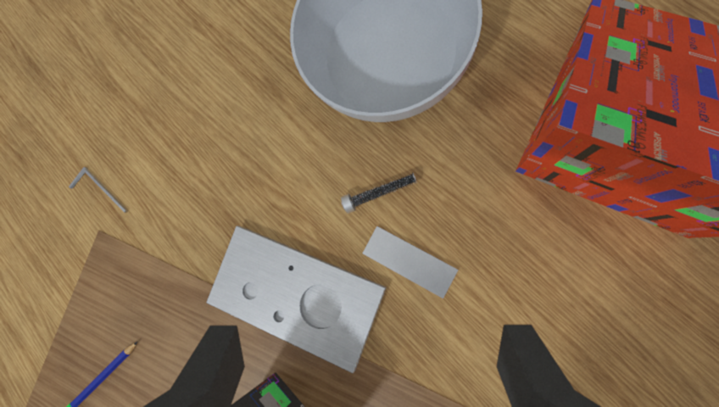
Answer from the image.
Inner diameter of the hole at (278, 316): 1.0 cm
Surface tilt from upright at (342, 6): 30 degrees
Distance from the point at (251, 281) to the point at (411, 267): 13.6 cm
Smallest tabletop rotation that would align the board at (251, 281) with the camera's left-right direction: 21 degrees
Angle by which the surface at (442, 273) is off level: 0 degrees
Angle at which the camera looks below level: 77 degrees
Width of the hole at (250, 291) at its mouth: 1.5 cm
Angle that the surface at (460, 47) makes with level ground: 61 degrees
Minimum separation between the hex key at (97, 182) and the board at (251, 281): 11.8 cm
